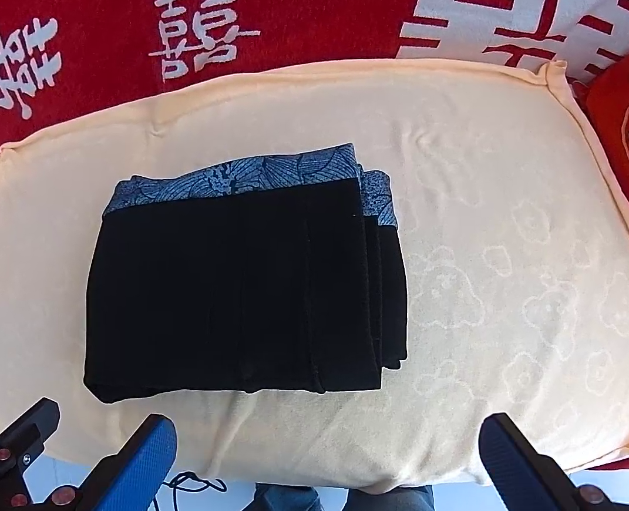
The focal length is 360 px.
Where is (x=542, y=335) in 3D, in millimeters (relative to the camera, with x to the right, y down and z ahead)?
(230, 73, 303)

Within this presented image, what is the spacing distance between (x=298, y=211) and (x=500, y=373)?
242mm

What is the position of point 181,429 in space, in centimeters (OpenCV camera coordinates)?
(-14.8, 18.4, 33.9)

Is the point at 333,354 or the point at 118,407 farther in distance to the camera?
the point at 118,407

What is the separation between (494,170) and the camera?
37.4 cm

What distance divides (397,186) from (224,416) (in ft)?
0.984

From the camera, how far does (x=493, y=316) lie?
0.316 m

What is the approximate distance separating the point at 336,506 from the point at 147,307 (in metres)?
0.682

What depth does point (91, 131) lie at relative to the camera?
0.502 metres

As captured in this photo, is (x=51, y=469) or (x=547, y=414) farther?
(x=51, y=469)

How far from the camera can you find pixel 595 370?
28.5 centimetres

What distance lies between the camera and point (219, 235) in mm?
300

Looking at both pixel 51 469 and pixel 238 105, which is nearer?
pixel 238 105

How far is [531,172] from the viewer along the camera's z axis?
36.8 centimetres

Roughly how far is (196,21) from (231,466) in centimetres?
54.1

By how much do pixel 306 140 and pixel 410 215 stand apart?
0.161 meters

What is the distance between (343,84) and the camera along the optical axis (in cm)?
45.1

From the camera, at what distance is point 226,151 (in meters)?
0.447

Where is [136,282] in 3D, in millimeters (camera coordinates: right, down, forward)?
(-162, 20, 299)

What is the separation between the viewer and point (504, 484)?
3.09 inches

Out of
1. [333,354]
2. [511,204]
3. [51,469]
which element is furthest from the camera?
[51,469]

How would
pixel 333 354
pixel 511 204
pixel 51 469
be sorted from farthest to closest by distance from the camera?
pixel 51 469 > pixel 511 204 > pixel 333 354

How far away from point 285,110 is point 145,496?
45.3 cm
